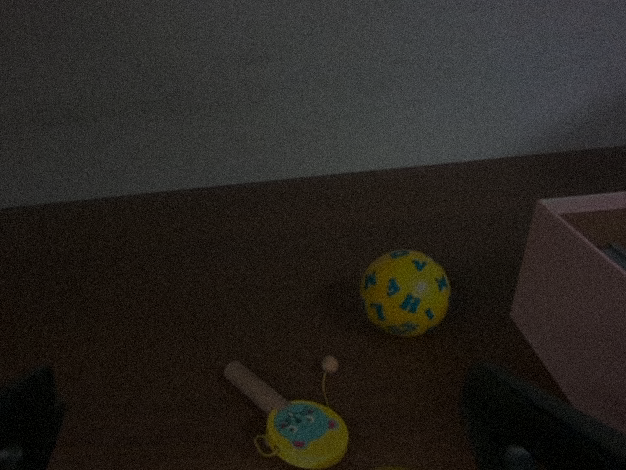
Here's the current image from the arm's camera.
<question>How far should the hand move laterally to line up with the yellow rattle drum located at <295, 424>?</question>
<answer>right 1.9cm</answer>
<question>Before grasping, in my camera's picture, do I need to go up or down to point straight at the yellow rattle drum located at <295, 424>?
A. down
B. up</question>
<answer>A</answer>
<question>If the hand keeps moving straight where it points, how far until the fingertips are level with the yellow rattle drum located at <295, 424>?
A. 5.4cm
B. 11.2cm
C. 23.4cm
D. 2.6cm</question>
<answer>B</answer>
